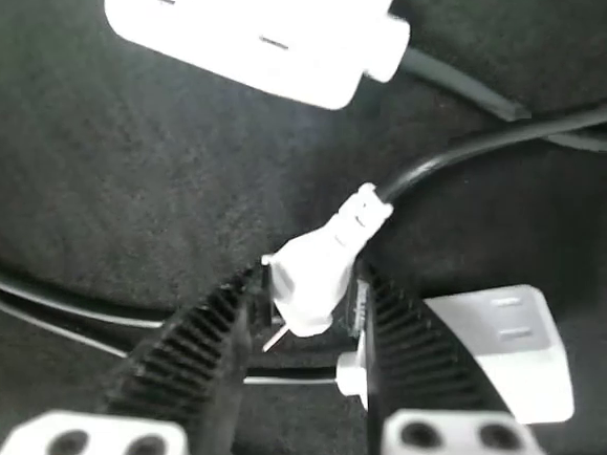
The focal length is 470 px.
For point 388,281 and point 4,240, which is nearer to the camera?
point 388,281

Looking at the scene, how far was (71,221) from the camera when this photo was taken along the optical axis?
0.132 m

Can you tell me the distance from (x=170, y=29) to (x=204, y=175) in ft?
0.134

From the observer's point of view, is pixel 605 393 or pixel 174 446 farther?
pixel 605 393

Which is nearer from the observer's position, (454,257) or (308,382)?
(454,257)

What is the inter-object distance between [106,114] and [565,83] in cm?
10.9

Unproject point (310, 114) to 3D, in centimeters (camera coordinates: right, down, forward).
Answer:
(0.2, -2.7, 11.4)

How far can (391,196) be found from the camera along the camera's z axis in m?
0.116

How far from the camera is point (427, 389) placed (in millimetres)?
87

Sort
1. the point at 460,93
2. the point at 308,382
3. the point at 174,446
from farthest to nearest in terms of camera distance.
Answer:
the point at 308,382, the point at 460,93, the point at 174,446

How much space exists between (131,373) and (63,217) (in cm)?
6.1

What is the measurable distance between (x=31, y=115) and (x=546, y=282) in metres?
0.141

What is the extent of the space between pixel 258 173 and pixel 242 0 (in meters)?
0.044

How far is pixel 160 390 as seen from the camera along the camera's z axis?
0.288 ft

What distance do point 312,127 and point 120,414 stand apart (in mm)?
73

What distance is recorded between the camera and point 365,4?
0.294ft

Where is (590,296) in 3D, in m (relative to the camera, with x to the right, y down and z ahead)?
(0.079, 0.019, 0.132)

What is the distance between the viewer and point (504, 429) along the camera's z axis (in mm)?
78

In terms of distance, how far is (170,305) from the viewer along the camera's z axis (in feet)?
0.471

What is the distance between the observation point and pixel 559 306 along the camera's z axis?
134mm

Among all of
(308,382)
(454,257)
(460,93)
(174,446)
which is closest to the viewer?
(174,446)

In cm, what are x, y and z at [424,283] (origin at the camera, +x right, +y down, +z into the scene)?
(3.4, 1.6, 13.4)

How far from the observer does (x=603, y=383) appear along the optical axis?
14.6 cm
